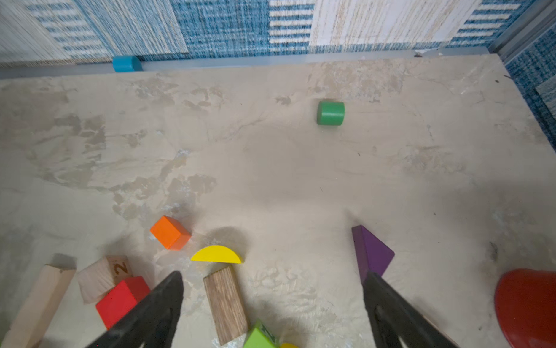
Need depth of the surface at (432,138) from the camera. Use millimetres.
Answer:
~286 mm
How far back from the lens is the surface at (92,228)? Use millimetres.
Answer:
~234 mm
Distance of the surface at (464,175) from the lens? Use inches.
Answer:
~10.6 in
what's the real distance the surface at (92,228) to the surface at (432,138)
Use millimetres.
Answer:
~455 mm
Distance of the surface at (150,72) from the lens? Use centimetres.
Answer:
~31.3 cm
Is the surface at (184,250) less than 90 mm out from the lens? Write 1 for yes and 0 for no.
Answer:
0
